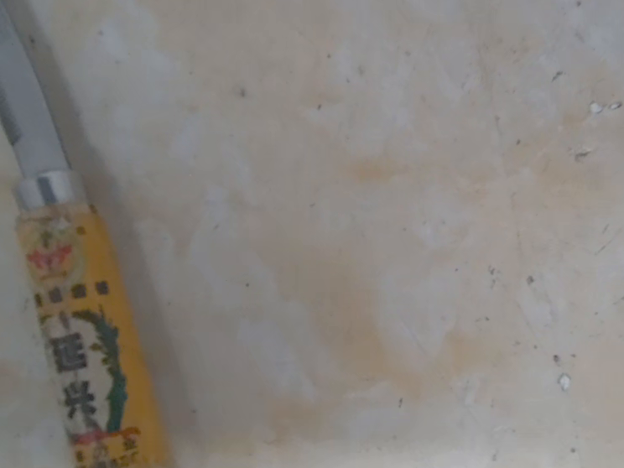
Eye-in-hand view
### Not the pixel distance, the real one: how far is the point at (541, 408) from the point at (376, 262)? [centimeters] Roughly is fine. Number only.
6

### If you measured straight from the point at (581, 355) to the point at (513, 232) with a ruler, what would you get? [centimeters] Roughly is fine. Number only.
4

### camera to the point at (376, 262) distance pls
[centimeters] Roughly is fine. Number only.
16

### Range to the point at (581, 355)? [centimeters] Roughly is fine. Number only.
16

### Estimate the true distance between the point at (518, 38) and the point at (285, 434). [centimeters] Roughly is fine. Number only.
12

